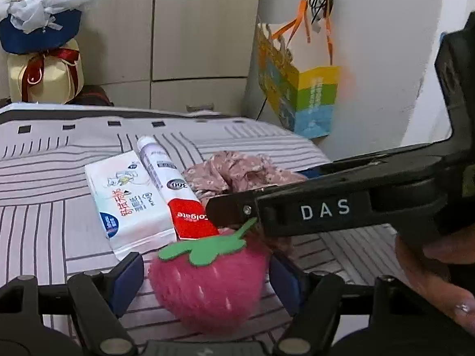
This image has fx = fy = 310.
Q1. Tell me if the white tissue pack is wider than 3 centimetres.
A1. yes

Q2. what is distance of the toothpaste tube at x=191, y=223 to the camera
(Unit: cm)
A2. Around 18.2 centimetres.

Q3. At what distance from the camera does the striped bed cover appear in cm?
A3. The striped bed cover sits about 20.6 centimetres away.

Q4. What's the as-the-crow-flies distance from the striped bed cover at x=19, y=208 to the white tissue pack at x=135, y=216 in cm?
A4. About 10.6 centimetres apart.

